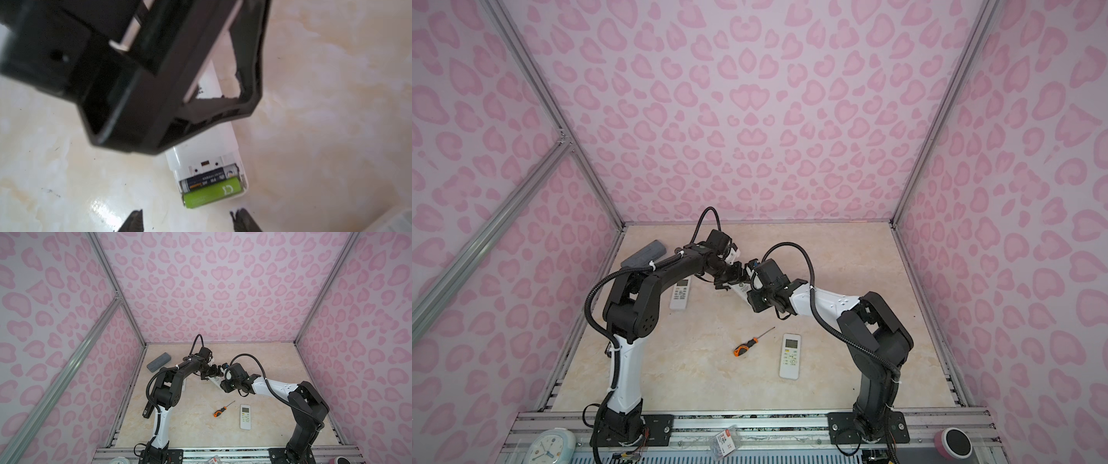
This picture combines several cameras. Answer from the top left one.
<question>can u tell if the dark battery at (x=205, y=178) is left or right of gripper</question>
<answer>right</answer>
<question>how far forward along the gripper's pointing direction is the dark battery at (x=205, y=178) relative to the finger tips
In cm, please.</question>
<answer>around 4.0 centimetres</answer>
